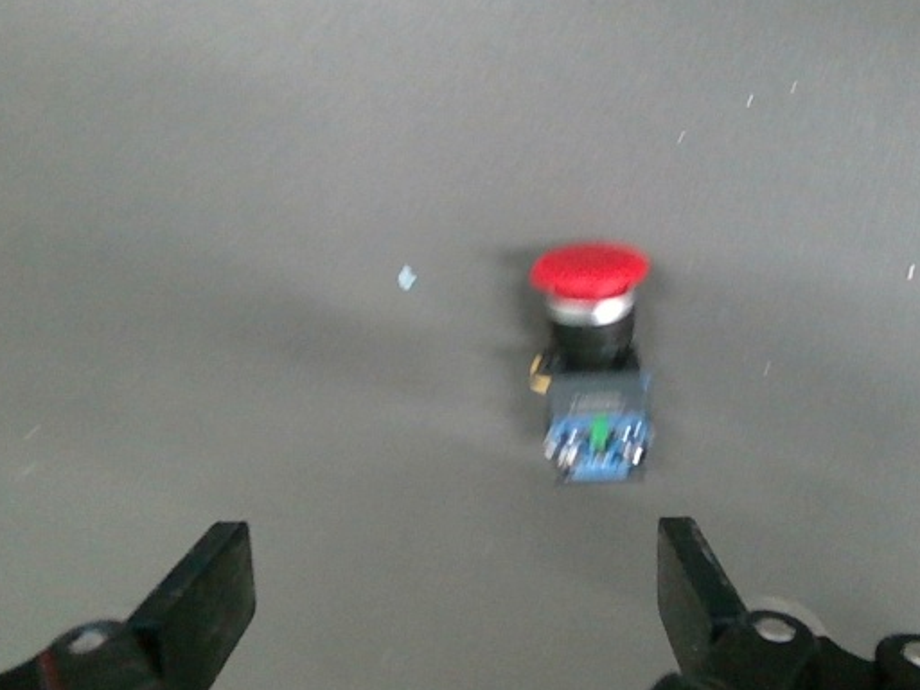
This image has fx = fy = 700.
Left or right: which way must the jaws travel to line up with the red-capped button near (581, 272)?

Right, I think.

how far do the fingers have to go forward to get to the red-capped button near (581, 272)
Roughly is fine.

About 7cm, forward only.

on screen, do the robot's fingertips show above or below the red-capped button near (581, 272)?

The robot's fingertips appear below the red-capped button near (581, 272) in the photo.

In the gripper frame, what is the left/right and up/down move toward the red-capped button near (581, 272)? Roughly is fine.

It's 4cm right and 7cm up.

